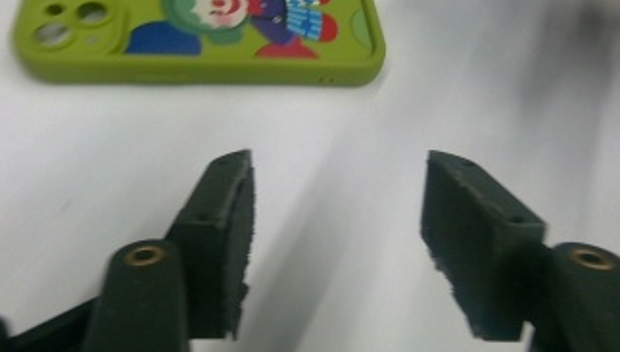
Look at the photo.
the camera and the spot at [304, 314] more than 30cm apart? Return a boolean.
False
